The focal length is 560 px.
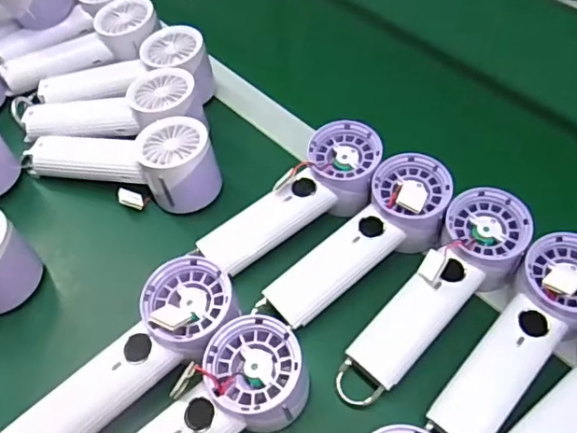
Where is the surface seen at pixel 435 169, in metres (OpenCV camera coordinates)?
(0.122, -0.039, 0.456)

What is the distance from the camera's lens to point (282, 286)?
1.438ft

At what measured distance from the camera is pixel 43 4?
622 millimetres

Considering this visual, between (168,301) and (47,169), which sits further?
(47,169)

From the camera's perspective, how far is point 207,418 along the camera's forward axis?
0.35 meters

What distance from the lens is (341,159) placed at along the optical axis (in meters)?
0.48

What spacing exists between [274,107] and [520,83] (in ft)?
1.57

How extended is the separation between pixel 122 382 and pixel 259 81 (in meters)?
0.65

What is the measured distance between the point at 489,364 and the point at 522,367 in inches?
0.89

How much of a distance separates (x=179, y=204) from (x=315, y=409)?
0.21m

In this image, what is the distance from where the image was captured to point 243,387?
0.36 m

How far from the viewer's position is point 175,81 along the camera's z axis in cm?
52.2

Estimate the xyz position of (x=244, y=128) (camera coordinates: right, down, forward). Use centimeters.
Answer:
(-4.7, -9.3, 58.2)

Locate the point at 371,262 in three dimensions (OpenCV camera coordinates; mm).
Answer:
(67, 37, 448)

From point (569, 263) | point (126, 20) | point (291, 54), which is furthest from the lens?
point (291, 54)

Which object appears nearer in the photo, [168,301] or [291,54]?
[168,301]

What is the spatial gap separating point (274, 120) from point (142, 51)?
15.1cm

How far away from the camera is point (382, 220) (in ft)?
1.47

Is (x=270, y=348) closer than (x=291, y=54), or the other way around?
(x=270, y=348)

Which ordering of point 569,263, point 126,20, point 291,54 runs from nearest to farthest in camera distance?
point 569,263 < point 126,20 < point 291,54

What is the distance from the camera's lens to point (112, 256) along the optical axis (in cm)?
49.0

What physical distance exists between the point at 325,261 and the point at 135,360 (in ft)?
0.52

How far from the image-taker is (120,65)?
580 mm
